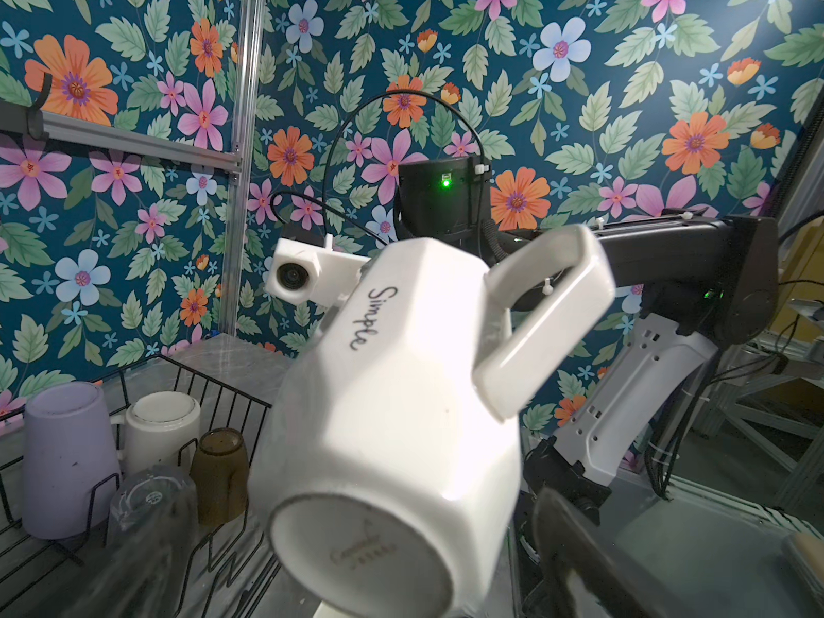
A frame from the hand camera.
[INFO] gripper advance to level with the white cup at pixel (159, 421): 255mm
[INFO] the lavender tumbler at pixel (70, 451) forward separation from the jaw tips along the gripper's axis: 186mm
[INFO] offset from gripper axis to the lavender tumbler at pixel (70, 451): Left: 283mm, down: 176mm
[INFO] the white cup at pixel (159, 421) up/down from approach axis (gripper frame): Down: 204mm
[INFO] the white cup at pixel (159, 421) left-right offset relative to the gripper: Left: 239mm
